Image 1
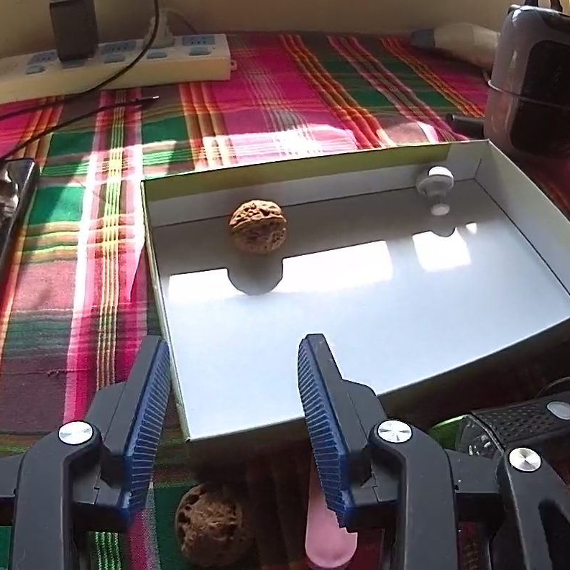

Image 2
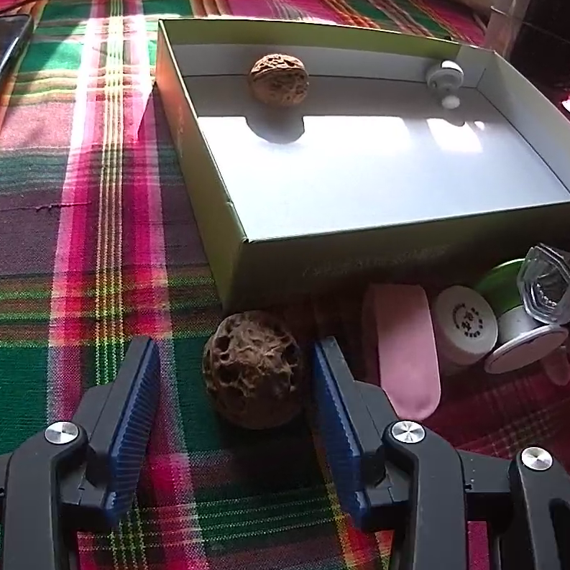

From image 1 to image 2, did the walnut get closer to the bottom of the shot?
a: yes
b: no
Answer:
a: yes
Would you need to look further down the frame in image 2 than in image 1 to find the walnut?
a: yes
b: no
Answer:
a: yes
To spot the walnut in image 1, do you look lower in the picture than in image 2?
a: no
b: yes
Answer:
a: no
